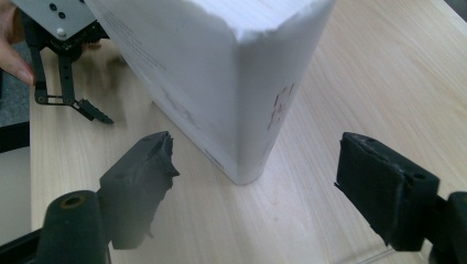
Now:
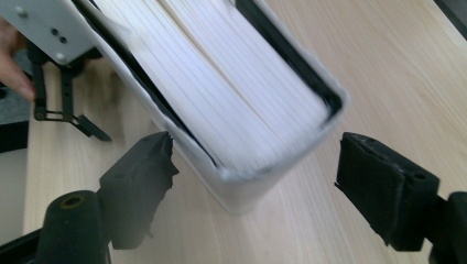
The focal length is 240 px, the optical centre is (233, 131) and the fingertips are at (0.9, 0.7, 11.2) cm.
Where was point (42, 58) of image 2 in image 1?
[40, 42]
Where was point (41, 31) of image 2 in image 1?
[40, 6]
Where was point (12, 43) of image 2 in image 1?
[9, 29]
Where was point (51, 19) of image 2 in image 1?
out of view
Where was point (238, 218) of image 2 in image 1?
[245, 187]
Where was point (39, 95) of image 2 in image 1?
[38, 78]
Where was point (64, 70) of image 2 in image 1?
[62, 54]
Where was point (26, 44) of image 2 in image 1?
[25, 22]
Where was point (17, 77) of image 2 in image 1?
[15, 61]
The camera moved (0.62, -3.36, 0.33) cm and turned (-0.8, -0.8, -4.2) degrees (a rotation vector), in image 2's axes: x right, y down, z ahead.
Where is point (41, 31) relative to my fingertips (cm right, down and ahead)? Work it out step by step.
In image 1: (40, 6)
Lens distortion: small
Without the rotation = (40, 6) rotated by (0.8, 0.8, 4.2) degrees = (54, -11)
Parallax in y = -11 - 31 = -42 px
Pixels from centre = -11 - 131 = -142 px
Depth = (focal length * move down - pixels from centre * move ahead) / parallax = (240 * (-3.36) - (-142) * 0.33) / (-42) = (-806.4 - (-46.86)) / (-42) = -759.54 / (-42) = 18.1 cm
Right of the camera ~ -14.6 cm
Down from the camera ~ -7.7 cm
From the fingertips = (right, down, depth) - fingertips = (-14.6, -7.7, 18.1) - (0.9, 0.7, 11.2) = (-15.5, -8.4, 6.9) cm
Is that point where the fingertips would close? no
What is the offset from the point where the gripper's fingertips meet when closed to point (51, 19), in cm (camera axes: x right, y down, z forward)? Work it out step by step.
In image 1: out of view, so can't triangulate
Depth by eye ~ 18.2 cm
Right of the camera = (x - centre x) * depth / focal length = (51 - 233) * 18.2 / 240 = -13.8 cm
Down from the camera = (y - centre y) * depth / focal length = (19 - 131) * 18.2 / 240 = -8.5 cm
From the fingertips = (right, down, depth) - fingertips = (-13.8, -8.5, 18.2) - (0.9, 0.7, 11.2) = (-14.7, -9.2, 7.0) cm
Is that point where the fingertips would close? no
